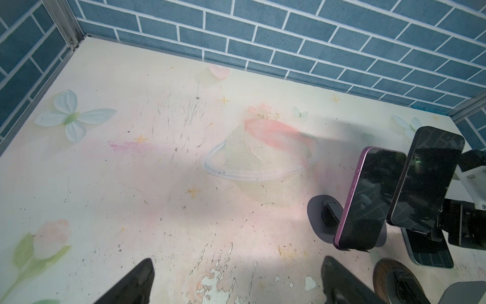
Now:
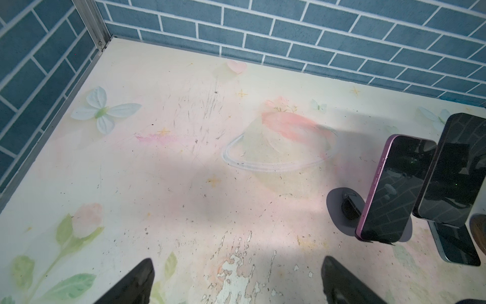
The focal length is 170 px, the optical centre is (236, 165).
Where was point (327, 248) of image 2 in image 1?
[307, 256]
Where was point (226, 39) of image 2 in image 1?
[209, 44]
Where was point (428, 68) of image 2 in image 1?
[400, 78]
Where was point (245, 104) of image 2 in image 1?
[227, 110]
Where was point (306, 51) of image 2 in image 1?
[288, 58]
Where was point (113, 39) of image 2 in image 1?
[86, 38]
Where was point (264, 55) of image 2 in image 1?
[248, 60]
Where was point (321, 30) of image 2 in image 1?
[302, 39]
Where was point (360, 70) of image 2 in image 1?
[339, 78]
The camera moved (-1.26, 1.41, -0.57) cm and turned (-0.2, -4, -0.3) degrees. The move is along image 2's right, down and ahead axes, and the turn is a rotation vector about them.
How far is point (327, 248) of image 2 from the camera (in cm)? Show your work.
Match in image 1: (307, 256)
Lens distortion: small, but non-square pixels can throw off triangulation
Estimated depth ≈ 28.2 cm
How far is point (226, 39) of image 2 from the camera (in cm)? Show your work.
Match in image 1: (209, 44)
Lens distortion: small, but non-square pixels can throw off triangulation
Estimated depth ≈ 46.4 cm
